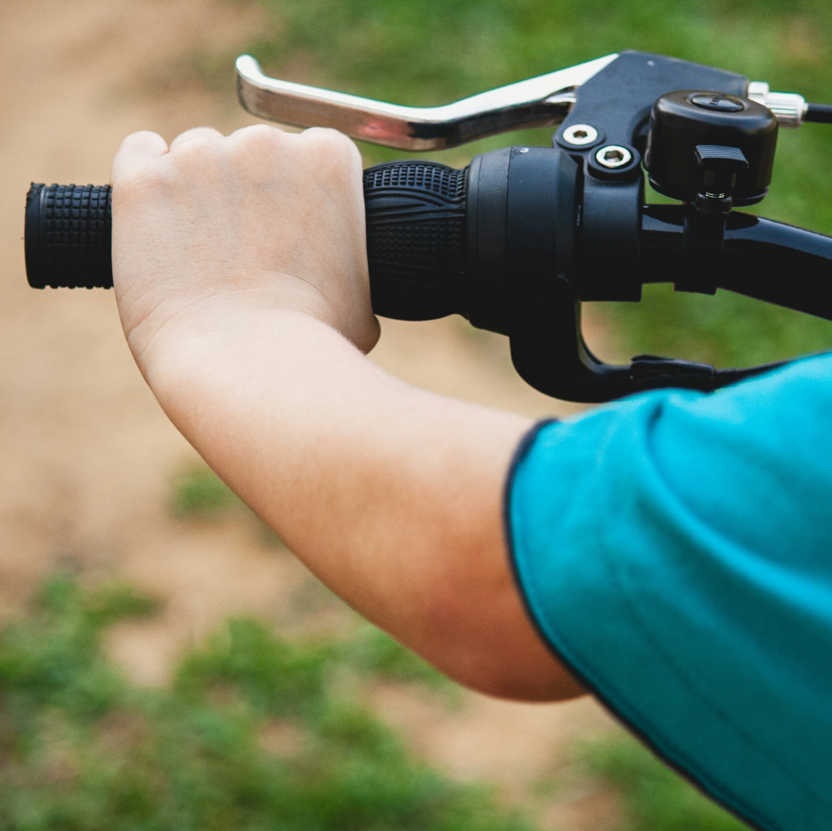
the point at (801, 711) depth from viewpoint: 360 millimetres
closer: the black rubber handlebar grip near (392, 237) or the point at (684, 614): the point at (684, 614)
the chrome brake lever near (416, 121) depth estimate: 481 millimetres
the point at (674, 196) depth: 451 millimetres
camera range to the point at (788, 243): 445 millimetres
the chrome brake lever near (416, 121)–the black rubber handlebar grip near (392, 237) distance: 42 millimetres
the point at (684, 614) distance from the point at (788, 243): 129 millimetres
